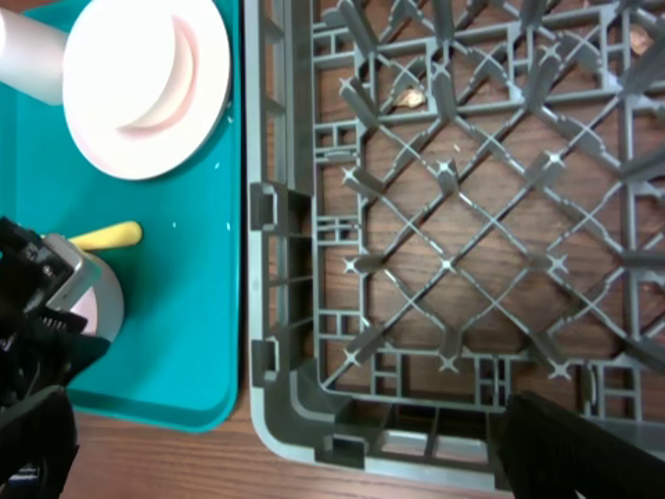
To center the grey dish rack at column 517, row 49 on the gripper's axis, what sideways and vertical motion is required? Give it in centimetres. Just the number. Use signs: + is right and up. Answer: 15.3, 6.8
How far should you strafe to line up with the yellow spoon? Give it in centimetres. Just the number. Count right as positive. Answer: -15.5
What is the projected distance from the fingertips to the yellow spoon along the approach direction? Give it in centimetres. Just the number. Answer: 31.2
Along the gripper's pointing direction, would the grey dish rack lie beyond a 20 cm advance? Answer yes or no. Answer: Yes.
